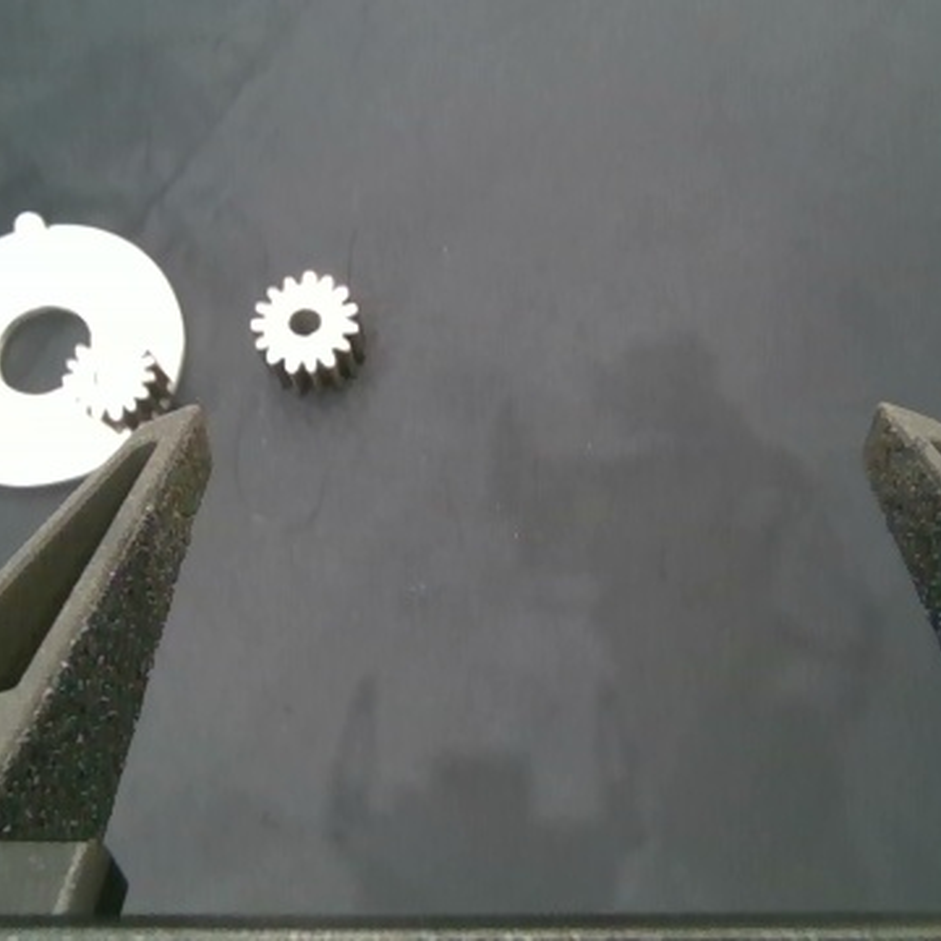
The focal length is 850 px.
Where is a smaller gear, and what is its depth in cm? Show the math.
Pixel: (118, 382)
Endpoints: (63, 384), (170, 394)
Apparent span = √((170 - 63)² + (394 - 384)²) = 107 px
True span ≈ 4.7 cm
Distance = focal length · true span / apparent span = 850 · 4.7 / 107 = 37.3 cm
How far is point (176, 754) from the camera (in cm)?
37.1
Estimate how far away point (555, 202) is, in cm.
44.3
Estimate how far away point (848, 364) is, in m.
0.41
